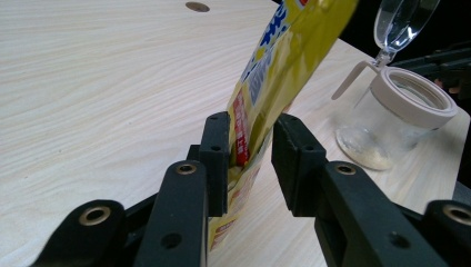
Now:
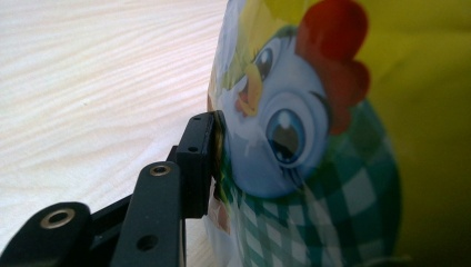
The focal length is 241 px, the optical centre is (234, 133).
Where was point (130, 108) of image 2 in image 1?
[162, 126]
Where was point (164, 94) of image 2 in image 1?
[185, 115]
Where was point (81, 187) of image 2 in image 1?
[136, 181]
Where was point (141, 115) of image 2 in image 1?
[170, 131]
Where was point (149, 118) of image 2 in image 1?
[176, 134]
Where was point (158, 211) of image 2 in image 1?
on the gripper
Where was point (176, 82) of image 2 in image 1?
[192, 107]
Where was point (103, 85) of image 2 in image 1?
[140, 108]
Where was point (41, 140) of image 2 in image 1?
[104, 149]
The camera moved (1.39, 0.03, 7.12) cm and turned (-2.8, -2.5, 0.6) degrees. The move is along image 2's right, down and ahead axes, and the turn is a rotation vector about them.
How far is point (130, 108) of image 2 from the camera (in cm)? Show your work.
Same point in image 1: (162, 126)
Lens distortion: small
With the camera's turn undone = (162, 126) rotated by (2.8, 2.5, -0.6) degrees = (173, 115)
Disparity in x = 173 - 130 = 43 px
Pixels from centre = 173 - 234 = -61 px
Depth = (focal length × move right - pixels from centre × move ahead) / disparity = (241 × 1.39 - (-61) × 7.12) / 43 = (334.99 - (-434.32)) / 43 = 769.31 / 43 = 17.9 cm
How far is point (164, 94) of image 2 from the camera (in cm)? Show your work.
Same point in image 1: (185, 115)
Lens distortion: small
With the camera's turn undone = (185, 115) rotated by (2.8, 2.5, -0.6) degrees = (195, 104)
Disparity in x = 195 - 164 = 31 px
Pixels from centre = 195 - 234 = -39 px
Depth = (focal length × move right - pixels from centre × move ahead) / disparity = (241 × 1.39 - (-39) × 7.12) / 31 = (334.99 - (-277.68)) / 31 = 612.67 / 31 = 19.8 cm
